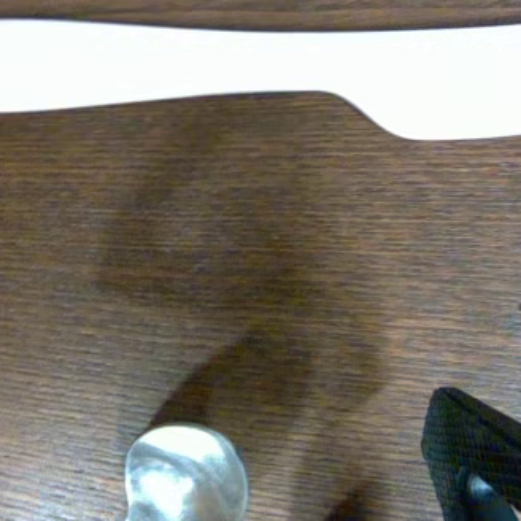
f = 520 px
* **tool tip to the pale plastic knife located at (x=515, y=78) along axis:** 3.6 centimeters
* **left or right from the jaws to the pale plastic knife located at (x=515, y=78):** right
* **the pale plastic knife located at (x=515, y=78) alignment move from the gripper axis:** right by 6.6 centimeters, up by 5.5 centimeters
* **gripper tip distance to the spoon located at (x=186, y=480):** 2.1 centimeters
